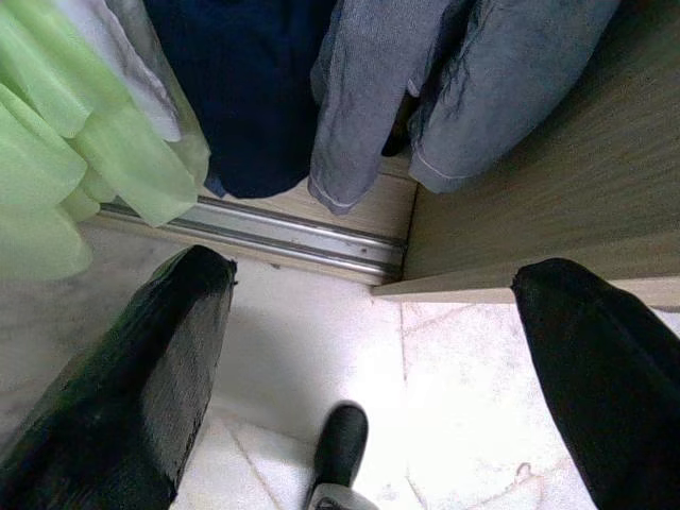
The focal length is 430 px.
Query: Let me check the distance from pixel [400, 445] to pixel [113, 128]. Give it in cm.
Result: My estimate is 57.9 cm.
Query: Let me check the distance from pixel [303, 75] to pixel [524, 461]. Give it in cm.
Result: My estimate is 65.8 cm.
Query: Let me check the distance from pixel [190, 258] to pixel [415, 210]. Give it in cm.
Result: My estimate is 53.2 cm.
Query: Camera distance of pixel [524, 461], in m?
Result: It's 0.662 m away.
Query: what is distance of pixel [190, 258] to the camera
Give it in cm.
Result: About 8.8 cm from the camera.
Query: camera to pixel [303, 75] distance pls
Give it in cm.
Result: That's 29.2 cm.
